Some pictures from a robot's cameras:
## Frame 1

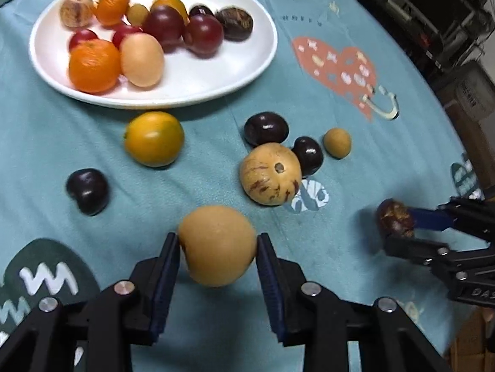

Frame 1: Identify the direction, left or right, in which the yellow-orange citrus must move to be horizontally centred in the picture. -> right
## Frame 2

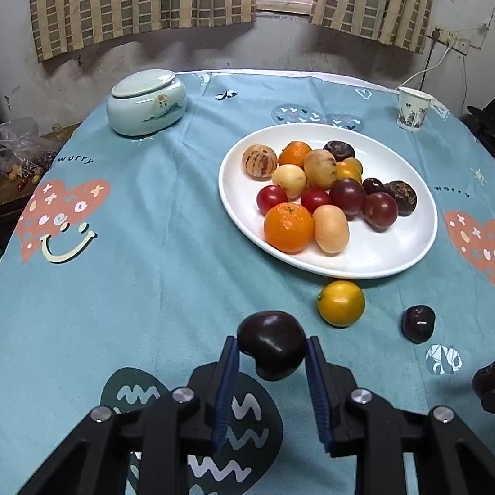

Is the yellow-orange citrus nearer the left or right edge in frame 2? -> right
